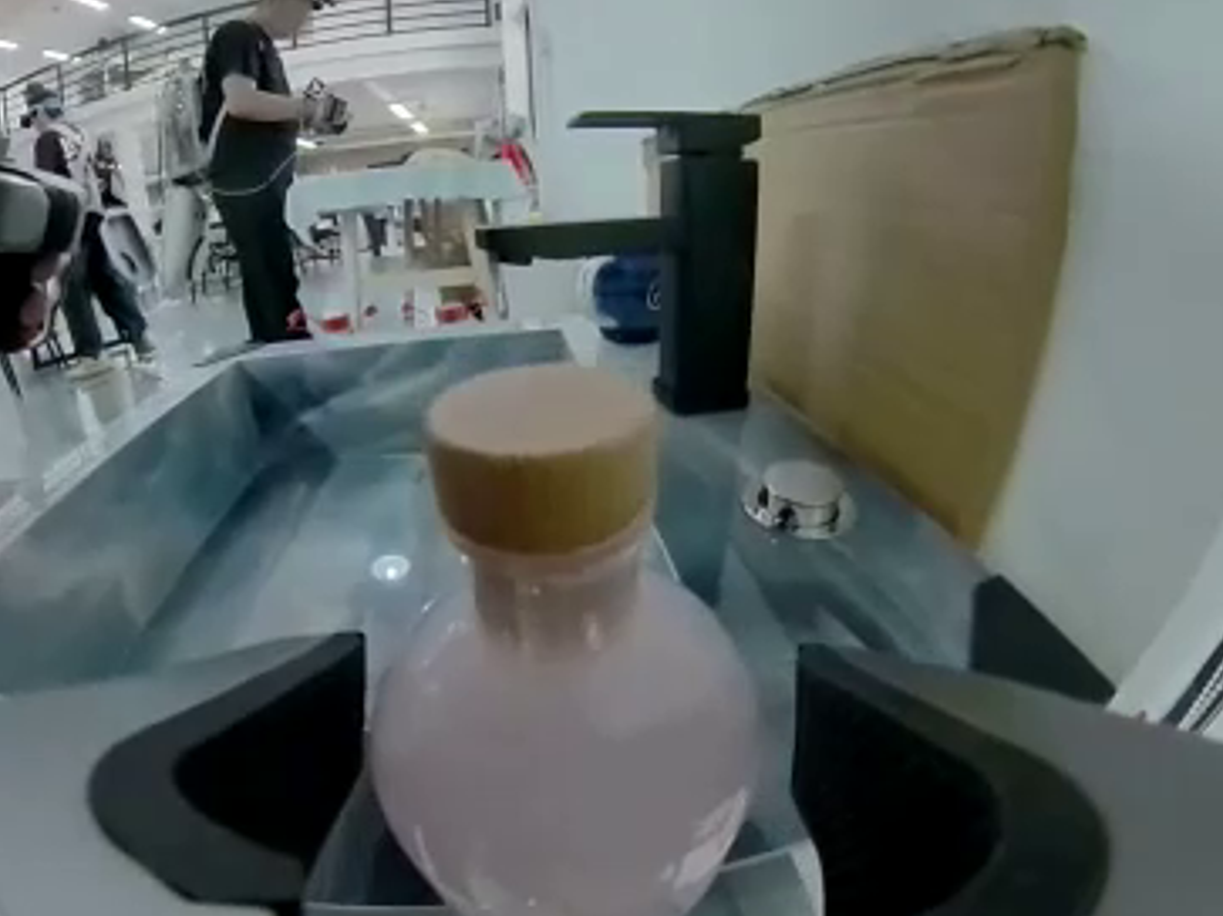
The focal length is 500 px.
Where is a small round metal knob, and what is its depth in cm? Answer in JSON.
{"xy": [793, 513], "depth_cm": 19.8}
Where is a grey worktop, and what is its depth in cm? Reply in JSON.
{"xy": [857, 570], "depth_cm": 17.0}
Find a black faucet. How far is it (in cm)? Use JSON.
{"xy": [668, 281], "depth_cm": 28.4}
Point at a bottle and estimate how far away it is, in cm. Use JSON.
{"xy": [560, 688], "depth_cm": 5.7}
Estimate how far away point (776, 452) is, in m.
0.255
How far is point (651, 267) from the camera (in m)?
0.430
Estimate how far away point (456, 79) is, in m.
5.521
